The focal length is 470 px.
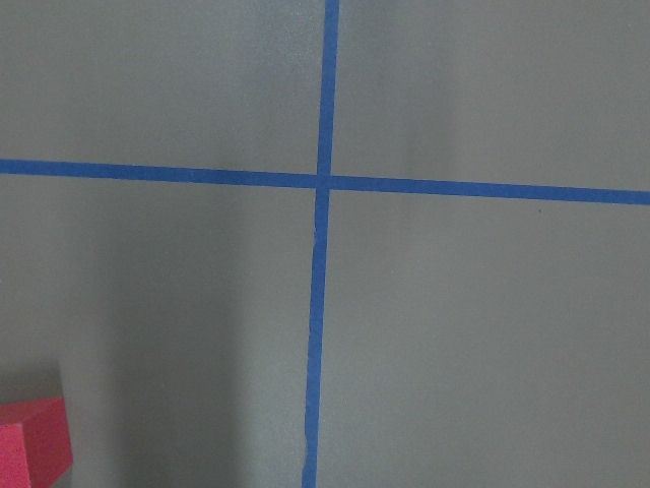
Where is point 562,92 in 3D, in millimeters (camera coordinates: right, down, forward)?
(171, -108, 337)

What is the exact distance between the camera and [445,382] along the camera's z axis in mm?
337

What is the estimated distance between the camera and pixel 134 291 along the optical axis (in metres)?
0.327

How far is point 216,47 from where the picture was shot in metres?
0.327

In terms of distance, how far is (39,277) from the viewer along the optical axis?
324mm

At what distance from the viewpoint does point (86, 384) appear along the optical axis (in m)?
0.327

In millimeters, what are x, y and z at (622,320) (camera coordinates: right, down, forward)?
(218, 58, 343)

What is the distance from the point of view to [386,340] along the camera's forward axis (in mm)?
335

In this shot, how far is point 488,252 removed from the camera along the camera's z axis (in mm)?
337

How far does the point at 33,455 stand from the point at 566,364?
360 millimetres

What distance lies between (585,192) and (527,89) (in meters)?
0.085

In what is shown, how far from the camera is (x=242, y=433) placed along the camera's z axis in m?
0.331

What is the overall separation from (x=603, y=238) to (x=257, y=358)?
265 millimetres

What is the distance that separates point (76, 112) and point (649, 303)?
0.432 metres

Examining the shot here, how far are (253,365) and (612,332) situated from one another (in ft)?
0.861

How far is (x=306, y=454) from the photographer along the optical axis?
0.334 meters

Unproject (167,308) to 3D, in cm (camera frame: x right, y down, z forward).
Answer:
(-11.1, 4.6, 32.8)

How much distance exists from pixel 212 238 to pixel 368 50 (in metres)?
0.172
